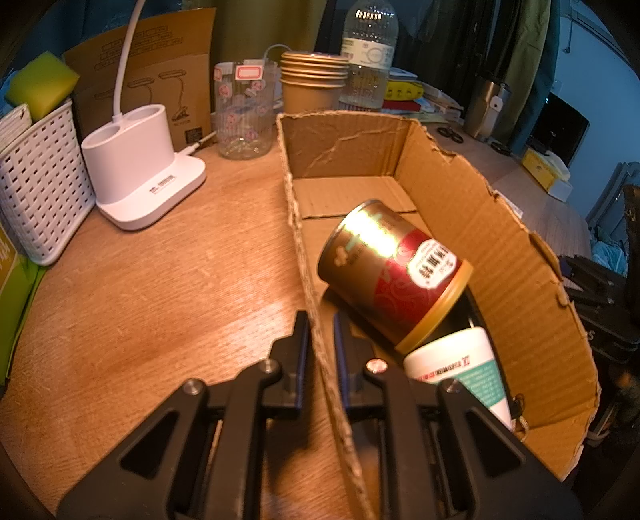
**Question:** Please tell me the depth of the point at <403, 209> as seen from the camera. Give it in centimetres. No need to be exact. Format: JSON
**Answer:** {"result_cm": 20}

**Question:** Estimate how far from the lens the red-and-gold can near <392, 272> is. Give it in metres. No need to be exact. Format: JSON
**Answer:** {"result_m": 0.10}

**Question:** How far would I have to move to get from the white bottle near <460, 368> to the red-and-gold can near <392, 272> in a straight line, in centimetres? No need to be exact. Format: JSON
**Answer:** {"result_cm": 5}

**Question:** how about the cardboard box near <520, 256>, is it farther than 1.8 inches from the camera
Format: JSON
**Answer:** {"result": true}

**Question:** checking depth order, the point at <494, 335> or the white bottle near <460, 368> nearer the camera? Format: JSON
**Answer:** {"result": "white bottle near <460, 368>"}

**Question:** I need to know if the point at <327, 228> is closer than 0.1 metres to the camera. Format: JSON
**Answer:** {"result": false}

